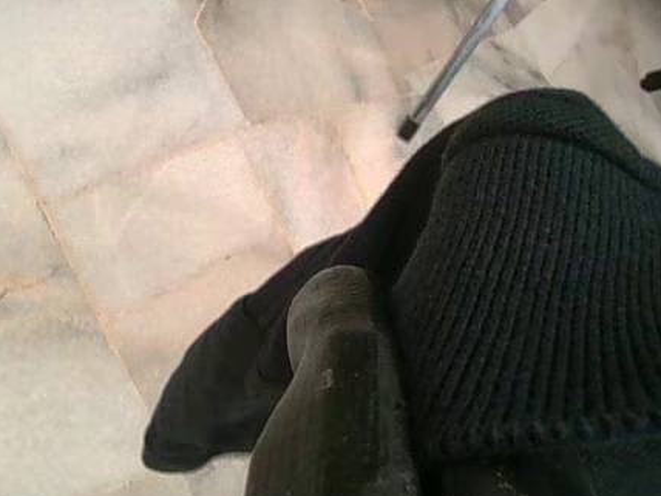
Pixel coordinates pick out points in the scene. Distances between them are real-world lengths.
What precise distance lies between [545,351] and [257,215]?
716mm

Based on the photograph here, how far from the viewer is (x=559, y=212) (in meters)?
0.070

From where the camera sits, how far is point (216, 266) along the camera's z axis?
72.0 centimetres

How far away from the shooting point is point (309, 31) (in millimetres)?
918

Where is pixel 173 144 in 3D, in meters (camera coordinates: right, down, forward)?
(-0.184, -0.121, 0.751)

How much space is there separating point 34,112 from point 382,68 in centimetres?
49.5

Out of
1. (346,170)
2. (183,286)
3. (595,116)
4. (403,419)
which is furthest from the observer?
(346,170)

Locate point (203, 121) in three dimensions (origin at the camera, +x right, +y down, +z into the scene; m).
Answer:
(-0.155, -0.154, 0.780)

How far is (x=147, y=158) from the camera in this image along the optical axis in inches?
28.70

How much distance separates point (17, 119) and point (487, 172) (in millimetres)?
710

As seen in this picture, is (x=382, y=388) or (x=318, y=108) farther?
(x=318, y=108)

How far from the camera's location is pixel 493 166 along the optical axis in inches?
3.03

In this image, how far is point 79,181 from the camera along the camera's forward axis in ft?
2.248

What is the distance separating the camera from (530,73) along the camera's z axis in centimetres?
114.2

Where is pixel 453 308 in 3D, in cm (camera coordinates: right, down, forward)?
(1.3, 0.7, 6.7)

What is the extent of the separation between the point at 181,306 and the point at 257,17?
1.417ft

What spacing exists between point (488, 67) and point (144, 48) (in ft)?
1.950

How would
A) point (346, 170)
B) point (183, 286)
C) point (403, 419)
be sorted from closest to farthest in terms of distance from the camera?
1. point (403, 419)
2. point (183, 286)
3. point (346, 170)

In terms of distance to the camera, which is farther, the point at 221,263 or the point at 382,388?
the point at 221,263

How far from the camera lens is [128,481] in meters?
0.611

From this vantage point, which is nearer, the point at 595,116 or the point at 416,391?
the point at 416,391

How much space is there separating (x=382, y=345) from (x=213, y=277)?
0.663 metres

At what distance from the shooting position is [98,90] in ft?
2.402
